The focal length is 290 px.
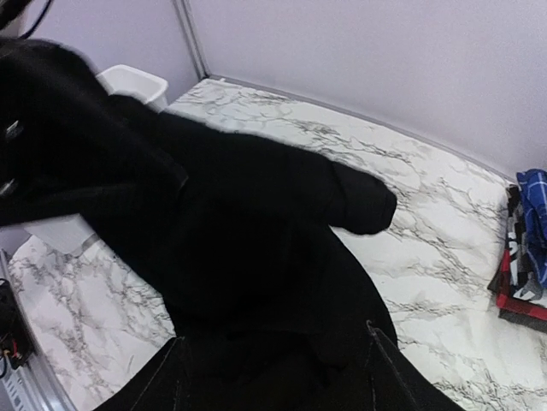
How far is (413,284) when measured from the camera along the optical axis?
342mm

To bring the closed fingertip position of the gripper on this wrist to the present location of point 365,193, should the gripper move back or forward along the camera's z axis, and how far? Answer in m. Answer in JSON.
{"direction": "forward", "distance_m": 0.056}

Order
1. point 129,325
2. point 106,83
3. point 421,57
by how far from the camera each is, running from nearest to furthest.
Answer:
point 129,325, point 421,57, point 106,83

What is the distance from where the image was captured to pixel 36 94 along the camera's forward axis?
6.6 centimetres

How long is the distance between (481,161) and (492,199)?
10.0 centimetres

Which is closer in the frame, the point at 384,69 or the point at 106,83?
the point at 384,69

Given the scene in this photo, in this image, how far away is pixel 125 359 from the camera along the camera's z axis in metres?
0.335

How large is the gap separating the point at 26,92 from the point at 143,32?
0.711m

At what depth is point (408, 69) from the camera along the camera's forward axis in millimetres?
437

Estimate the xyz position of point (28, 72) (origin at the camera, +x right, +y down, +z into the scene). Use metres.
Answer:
(-0.071, -0.039, 0.061)

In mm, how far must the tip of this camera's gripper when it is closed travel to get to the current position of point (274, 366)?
235

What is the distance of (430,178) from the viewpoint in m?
0.439

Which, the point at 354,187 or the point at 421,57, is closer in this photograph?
the point at 354,187

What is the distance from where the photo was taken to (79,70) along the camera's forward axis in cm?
9.0

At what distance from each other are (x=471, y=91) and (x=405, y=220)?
249 mm

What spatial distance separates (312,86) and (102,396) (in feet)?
2.263

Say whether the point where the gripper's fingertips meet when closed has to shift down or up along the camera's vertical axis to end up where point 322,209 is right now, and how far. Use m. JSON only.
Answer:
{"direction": "up", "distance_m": 0.049}

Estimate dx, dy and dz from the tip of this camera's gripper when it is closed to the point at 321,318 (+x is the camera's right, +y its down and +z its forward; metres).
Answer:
(0.058, 0.072, 0.201)

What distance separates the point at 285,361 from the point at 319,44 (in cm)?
53.9

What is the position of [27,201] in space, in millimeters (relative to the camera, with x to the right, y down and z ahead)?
(-85, -1, 81)

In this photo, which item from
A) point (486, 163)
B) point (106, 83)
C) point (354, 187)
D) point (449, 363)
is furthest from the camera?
point (106, 83)

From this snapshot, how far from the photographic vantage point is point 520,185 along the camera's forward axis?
294 mm

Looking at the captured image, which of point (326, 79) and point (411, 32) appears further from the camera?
point (326, 79)

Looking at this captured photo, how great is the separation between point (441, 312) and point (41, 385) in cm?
60.2

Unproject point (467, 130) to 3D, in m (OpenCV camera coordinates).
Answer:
(0.361, -0.131, 0.435)

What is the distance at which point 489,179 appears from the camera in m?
0.416

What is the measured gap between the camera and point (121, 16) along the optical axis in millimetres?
540
